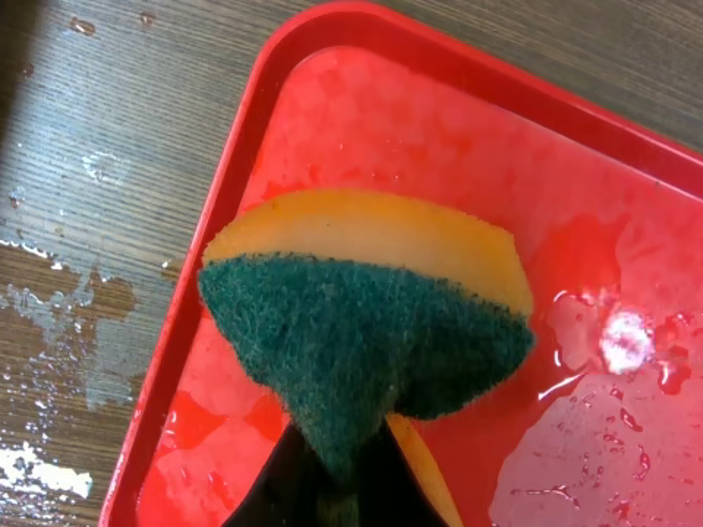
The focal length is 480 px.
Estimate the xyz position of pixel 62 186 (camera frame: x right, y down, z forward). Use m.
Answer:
(-0.129, -0.034, 0.208)

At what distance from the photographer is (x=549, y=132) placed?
24.5cm

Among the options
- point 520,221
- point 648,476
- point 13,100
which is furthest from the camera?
point 648,476

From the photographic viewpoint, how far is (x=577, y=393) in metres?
0.262

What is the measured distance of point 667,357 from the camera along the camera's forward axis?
27.1 centimetres

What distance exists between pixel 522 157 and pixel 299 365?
21.0 cm

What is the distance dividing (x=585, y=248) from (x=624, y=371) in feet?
0.244

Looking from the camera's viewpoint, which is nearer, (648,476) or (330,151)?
(330,151)

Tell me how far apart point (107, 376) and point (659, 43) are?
33.0cm

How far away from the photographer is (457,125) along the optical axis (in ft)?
0.774

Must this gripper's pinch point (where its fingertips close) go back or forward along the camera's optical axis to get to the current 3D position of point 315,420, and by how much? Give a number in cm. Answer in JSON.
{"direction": "back", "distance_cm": 2.4}

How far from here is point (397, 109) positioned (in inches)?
9.05

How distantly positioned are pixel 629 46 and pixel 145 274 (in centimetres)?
27.3

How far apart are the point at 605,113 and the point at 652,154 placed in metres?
0.037

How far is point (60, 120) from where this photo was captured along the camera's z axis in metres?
0.206

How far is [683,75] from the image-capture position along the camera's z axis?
0.856 ft

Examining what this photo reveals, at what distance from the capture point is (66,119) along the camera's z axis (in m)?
0.206

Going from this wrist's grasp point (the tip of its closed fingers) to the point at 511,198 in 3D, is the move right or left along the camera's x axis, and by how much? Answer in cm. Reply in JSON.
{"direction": "right", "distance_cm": 8.5}

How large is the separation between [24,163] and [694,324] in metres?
0.355

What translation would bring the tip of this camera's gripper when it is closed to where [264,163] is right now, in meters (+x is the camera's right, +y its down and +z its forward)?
(-0.037, -0.081, 0.125)

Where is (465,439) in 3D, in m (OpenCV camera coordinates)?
(0.060, 0.093, 0.252)

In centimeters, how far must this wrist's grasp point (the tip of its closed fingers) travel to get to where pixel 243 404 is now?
14.6

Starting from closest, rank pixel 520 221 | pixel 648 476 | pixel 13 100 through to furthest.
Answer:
1. pixel 13 100
2. pixel 520 221
3. pixel 648 476

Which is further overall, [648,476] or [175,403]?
[648,476]

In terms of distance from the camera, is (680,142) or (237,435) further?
(680,142)

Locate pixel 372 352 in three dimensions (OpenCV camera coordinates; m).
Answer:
(0.003, 0.013, 0.070)

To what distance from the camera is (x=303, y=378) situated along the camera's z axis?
0.229 feet
